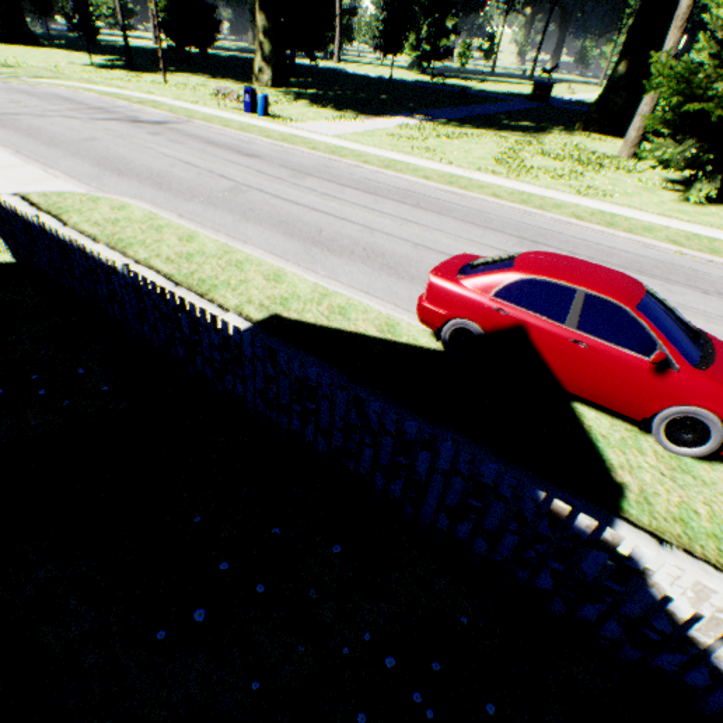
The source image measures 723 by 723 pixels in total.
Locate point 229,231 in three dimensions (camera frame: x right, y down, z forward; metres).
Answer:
(-3.23, -3.14, 10.80)

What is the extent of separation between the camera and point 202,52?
1874 inches

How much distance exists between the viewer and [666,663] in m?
3.55

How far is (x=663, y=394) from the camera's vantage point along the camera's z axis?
570 centimetres

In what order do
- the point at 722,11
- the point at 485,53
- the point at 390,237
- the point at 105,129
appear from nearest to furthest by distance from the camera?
1. the point at 390,237
2. the point at 722,11
3. the point at 105,129
4. the point at 485,53

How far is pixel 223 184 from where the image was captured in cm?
1385

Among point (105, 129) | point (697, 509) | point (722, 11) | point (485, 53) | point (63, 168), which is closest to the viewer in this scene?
point (697, 509)

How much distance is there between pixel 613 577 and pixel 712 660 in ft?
2.63

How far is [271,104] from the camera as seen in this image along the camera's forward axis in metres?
28.9

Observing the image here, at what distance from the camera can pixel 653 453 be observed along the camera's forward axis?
589 centimetres

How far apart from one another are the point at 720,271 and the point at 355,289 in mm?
9832

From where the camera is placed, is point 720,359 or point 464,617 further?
point 720,359

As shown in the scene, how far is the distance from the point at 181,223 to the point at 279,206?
3046 millimetres

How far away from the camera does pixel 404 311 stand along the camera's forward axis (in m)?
8.48

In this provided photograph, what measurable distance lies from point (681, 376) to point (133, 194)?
13050 millimetres

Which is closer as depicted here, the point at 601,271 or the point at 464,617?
the point at 464,617

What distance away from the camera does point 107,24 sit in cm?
7770

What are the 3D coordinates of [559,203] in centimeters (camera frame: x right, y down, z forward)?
(656, -525, 1545)

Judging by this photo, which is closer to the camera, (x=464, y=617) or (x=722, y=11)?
(x=464, y=617)

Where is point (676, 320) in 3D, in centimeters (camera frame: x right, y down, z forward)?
(421, -55, 627)

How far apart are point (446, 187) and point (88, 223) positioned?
1118 centimetres

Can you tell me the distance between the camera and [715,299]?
10453 mm

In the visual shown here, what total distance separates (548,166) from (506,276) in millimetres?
17732
